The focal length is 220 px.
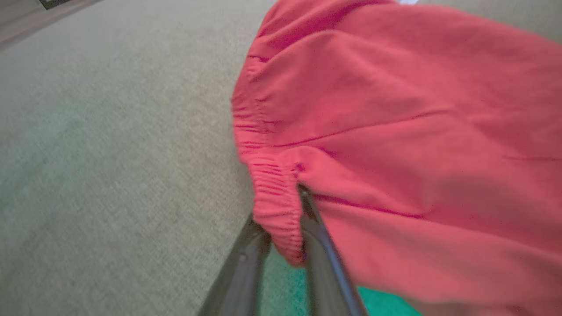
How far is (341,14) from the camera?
120 millimetres

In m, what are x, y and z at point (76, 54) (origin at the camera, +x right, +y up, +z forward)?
(-0.237, 0.140, 0.237)

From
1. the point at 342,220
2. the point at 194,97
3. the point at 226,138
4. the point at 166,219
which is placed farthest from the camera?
the point at 194,97

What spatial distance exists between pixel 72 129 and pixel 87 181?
0.209 feet

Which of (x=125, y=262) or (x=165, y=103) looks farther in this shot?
(x=165, y=103)

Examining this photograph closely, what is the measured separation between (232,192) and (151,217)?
0.158 feet

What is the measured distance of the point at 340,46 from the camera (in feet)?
0.342

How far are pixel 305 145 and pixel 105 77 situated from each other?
0.217 m

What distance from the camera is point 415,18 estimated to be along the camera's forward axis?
0.113 m

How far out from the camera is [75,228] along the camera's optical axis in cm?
12.5

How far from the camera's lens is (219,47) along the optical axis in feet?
0.685

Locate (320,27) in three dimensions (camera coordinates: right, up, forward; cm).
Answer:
(2.2, 8.3, 11.9)

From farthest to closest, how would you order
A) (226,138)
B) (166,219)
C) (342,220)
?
(226,138) → (166,219) → (342,220)

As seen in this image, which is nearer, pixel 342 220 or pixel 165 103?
pixel 342 220

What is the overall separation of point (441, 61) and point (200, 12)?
11.21 inches

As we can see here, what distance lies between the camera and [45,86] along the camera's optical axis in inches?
8.22

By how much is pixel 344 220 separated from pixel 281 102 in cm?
6.5

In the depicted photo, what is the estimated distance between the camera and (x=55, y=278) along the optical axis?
0.112m

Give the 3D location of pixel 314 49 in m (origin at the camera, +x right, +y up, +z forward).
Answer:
(0.016, 0.062, 0.105)

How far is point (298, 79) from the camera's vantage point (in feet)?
0.353

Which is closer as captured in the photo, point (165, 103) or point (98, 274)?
point (98, 274)

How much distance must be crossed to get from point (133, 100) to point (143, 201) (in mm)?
102

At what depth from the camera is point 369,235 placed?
9.1 centimetres
